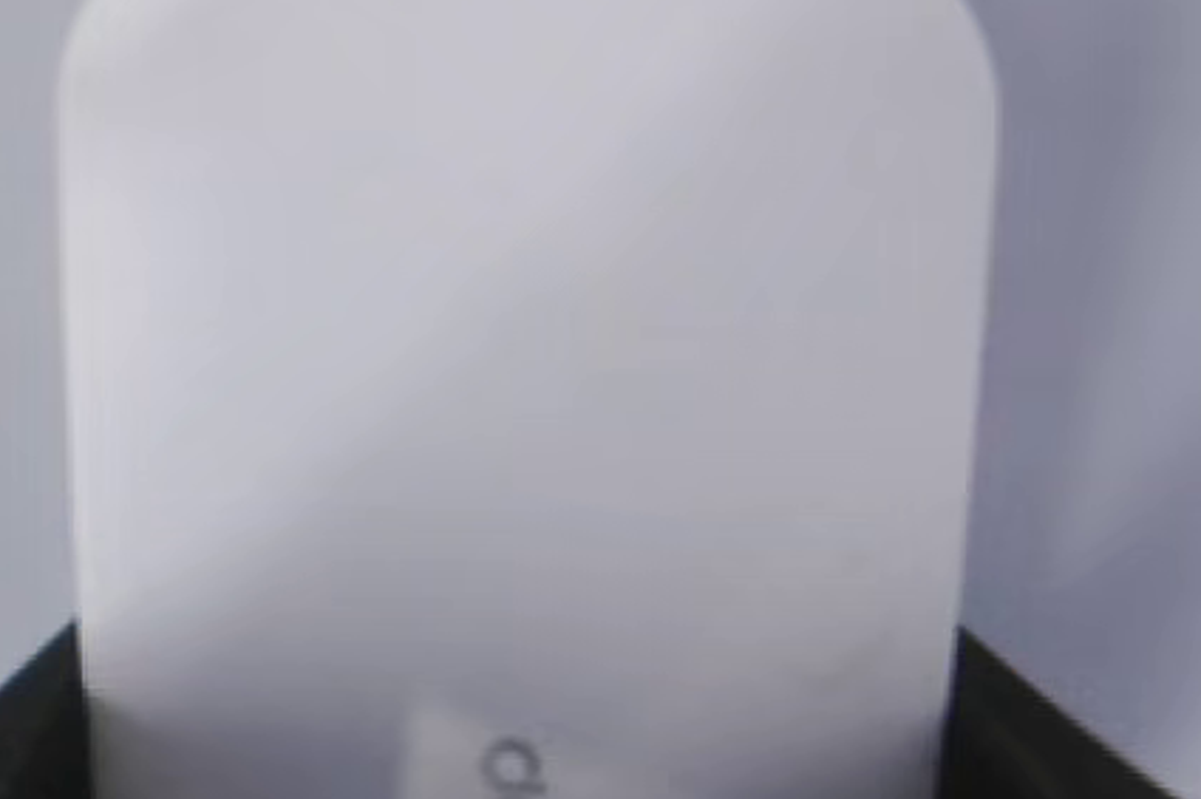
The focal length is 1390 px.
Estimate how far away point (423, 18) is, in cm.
8.8
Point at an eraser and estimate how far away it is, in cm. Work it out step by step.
Pixel: (514, 335)
Edges: (75, 507), (967, 507)
Size in pixels = 967 - 75 = 892 px
Actual size ~ 6.1 cm
Distance = focal length * actual size / size in pixels = 1390 * 6.1 / 892 = 9.5 cm
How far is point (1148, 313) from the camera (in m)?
0.121
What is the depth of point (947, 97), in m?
0.089
